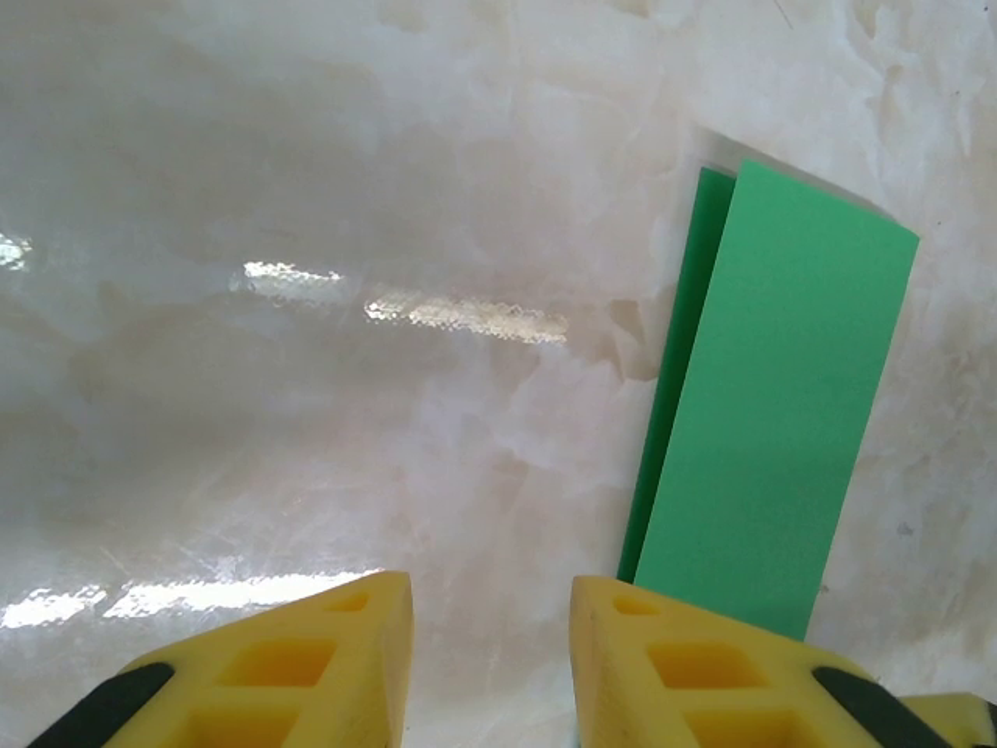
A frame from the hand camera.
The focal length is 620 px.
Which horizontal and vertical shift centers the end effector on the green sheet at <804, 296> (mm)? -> right 91 mm, then up 15 mm
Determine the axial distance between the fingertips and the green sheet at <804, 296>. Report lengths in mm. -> 102 mm
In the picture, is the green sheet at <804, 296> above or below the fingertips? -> above
